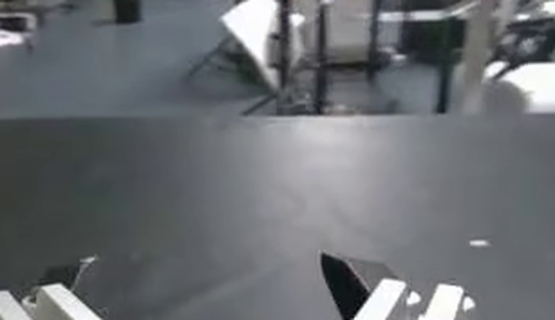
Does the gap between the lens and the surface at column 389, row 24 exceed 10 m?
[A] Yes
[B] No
B
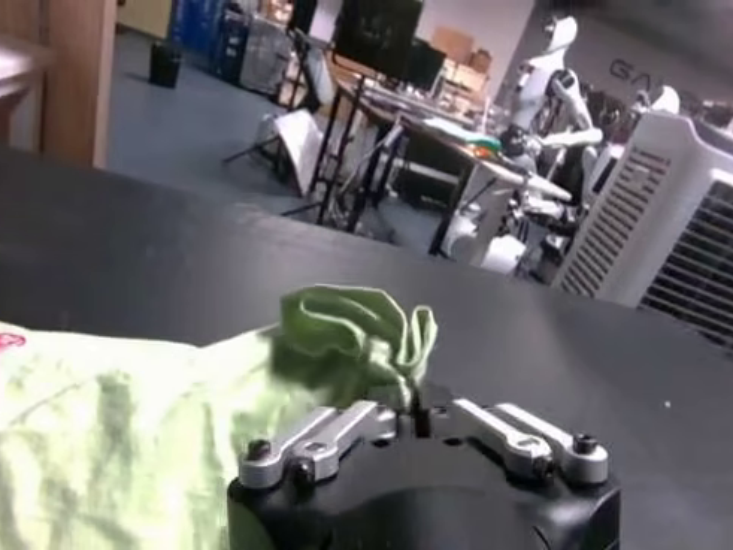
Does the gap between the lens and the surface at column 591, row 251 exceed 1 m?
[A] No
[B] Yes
B
